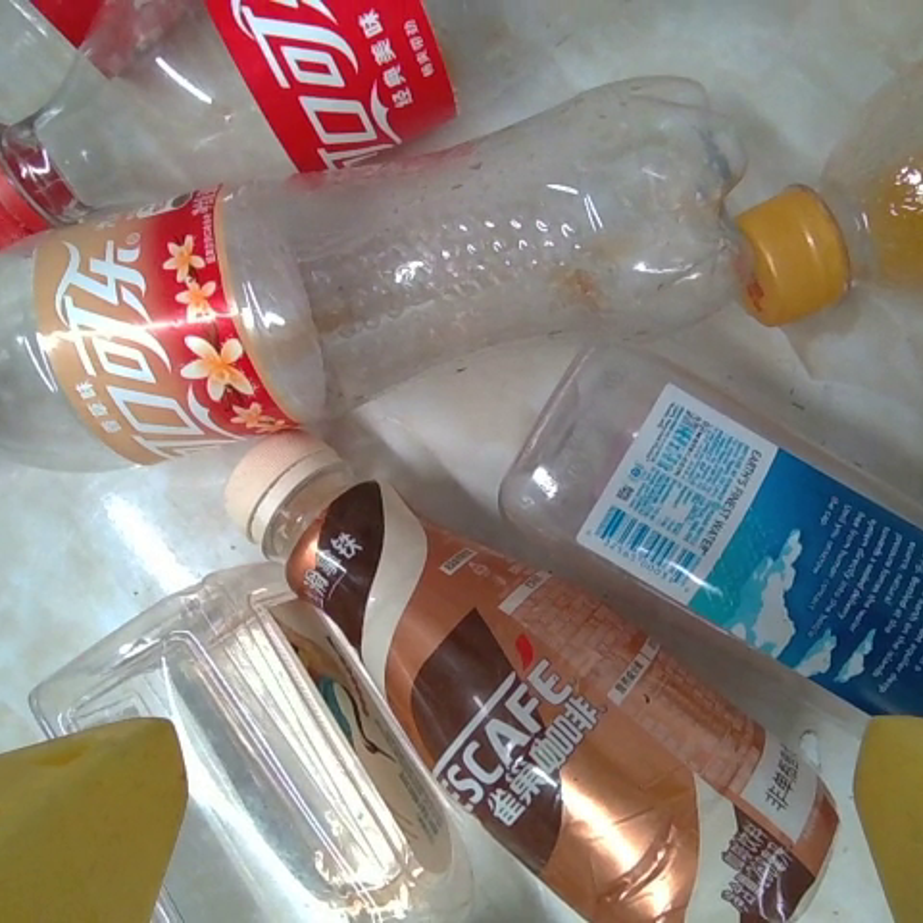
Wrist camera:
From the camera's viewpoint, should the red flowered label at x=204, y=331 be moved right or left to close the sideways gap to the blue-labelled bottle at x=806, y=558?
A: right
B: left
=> A: right
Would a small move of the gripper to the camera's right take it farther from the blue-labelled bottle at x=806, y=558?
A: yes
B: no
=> B: no
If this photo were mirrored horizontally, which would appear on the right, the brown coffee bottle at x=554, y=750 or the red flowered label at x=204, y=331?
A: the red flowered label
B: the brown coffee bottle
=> A: the red flowered label
